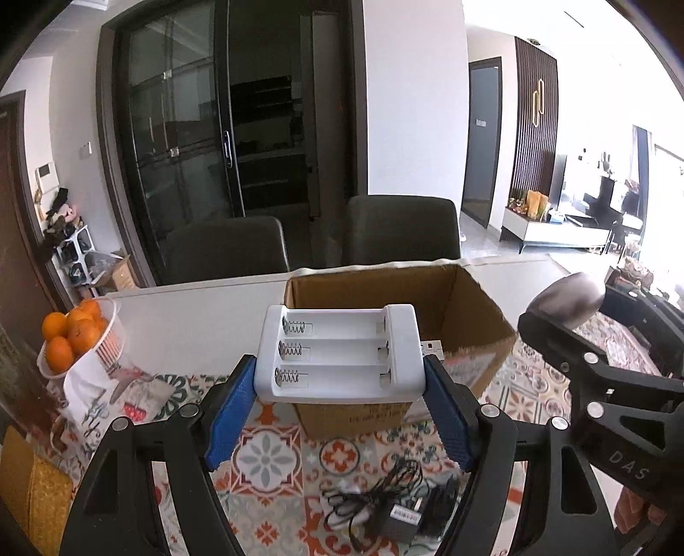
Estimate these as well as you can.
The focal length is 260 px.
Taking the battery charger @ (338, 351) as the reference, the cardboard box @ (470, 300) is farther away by 198 millimetres.
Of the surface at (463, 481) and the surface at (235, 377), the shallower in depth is the surface at (235, 377).
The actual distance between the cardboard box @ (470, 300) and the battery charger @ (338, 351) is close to 265 millimetres.
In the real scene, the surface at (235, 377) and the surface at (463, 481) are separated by 311 millimetres, point to point.
